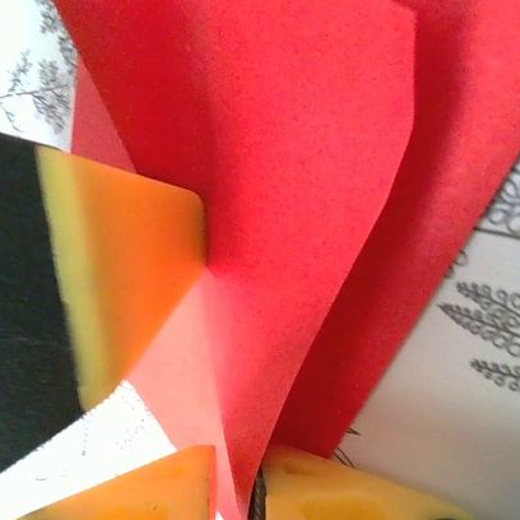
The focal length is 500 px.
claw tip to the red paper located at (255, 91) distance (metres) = 0.066
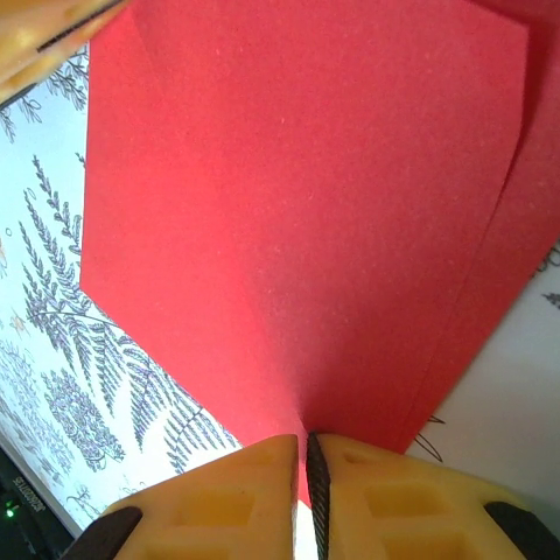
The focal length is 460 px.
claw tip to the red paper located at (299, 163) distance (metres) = 0.058
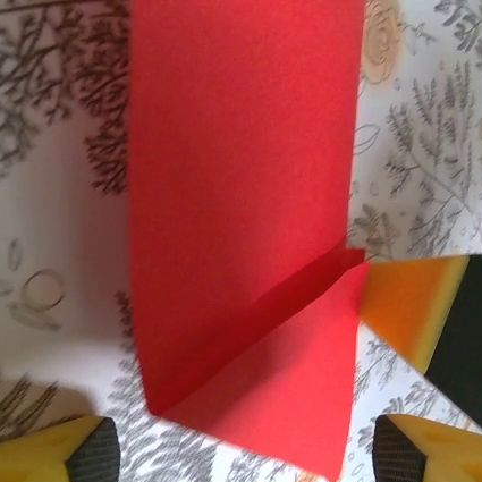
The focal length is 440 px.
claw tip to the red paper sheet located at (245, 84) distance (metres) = 0.076
